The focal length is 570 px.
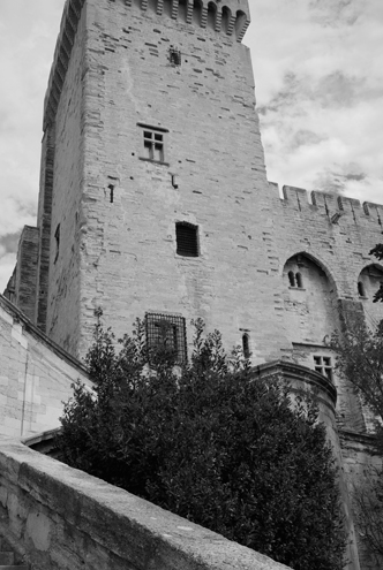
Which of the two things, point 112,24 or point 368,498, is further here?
point 112,24

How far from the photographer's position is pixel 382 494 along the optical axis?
512 inches

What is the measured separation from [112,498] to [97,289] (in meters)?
12.0

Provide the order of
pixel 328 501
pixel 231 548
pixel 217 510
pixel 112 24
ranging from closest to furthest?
pixel 231 548, pixel 217 510, pixel 328 501, pixel 112 24

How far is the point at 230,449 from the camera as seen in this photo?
6.33 metres

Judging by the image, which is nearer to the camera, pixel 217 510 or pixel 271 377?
pixel 217 510

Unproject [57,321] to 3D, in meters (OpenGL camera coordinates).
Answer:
(-4.17, -1.14, -17.42)

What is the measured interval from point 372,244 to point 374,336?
12.3m

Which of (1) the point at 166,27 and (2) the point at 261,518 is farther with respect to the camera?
(1) the point at 166,27

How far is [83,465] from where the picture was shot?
5.98 meters

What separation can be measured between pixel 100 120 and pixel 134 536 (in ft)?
53.5

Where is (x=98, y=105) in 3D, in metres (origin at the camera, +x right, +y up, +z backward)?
(-2.88, 5.53, -17.98)

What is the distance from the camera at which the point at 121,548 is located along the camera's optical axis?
3044 millimetres

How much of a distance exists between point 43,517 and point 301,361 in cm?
1858

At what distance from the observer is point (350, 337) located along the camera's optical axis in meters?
16.8

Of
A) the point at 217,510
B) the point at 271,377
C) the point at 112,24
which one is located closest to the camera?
the point at 217,510

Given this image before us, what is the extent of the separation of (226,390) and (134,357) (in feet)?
4.37

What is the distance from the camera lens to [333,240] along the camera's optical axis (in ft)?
83.7

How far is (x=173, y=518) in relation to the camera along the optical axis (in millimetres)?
3273

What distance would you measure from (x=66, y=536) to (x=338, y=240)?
2343cm

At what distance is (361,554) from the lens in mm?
12384

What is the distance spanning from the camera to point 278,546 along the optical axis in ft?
19.9

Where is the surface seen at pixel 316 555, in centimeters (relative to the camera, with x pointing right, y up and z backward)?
(141, -304, -625)
